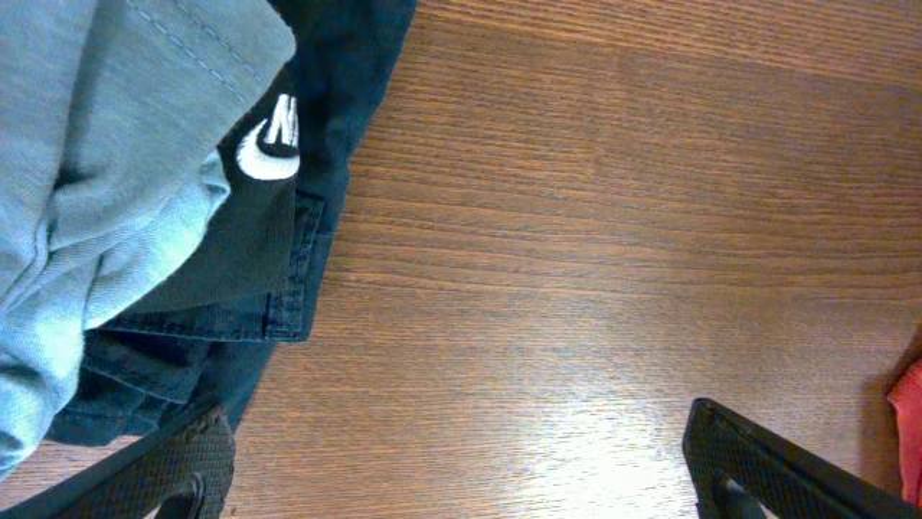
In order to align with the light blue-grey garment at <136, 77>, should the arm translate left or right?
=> left
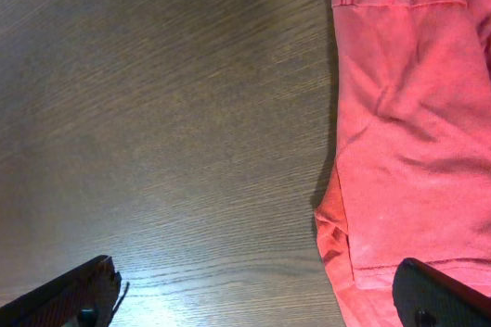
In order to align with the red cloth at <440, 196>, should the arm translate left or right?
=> right
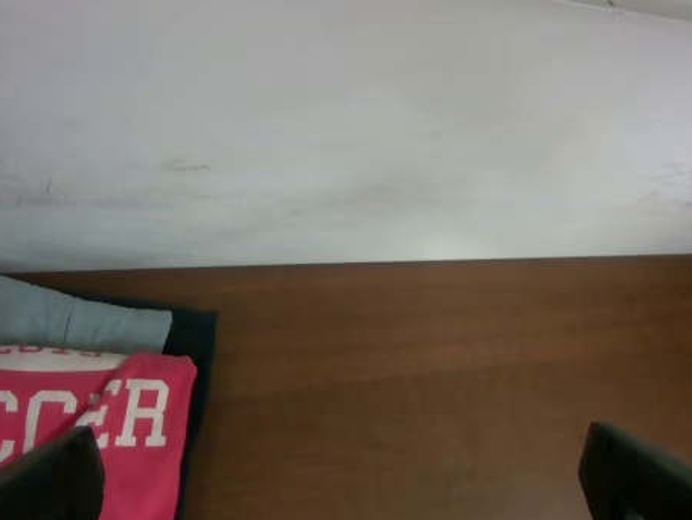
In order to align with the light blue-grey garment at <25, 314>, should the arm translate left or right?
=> left
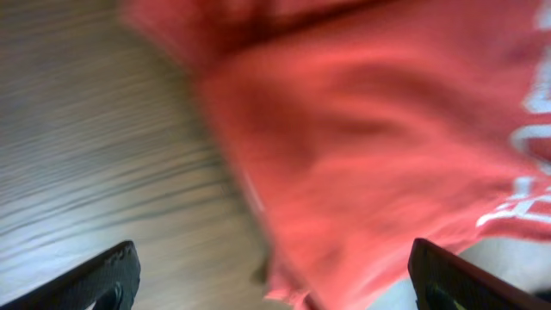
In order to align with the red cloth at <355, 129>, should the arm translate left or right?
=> right
